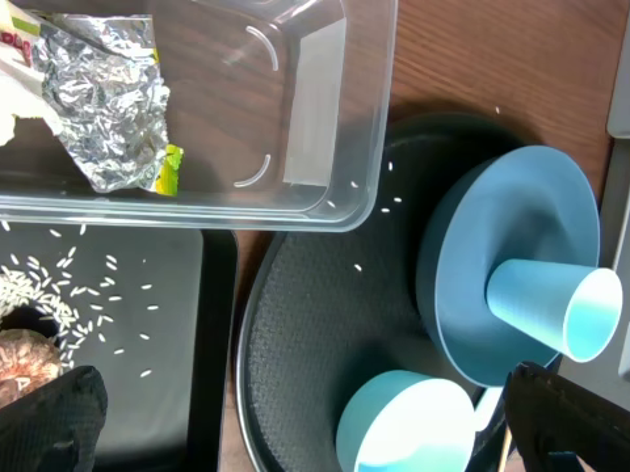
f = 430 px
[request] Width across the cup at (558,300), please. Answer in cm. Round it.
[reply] 7cm
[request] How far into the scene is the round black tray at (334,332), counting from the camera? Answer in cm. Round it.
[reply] 33cm
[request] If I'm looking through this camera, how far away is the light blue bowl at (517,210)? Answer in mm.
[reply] 395mm
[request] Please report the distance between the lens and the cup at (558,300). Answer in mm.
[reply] 324mm
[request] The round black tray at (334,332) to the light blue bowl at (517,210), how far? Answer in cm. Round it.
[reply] 21cm
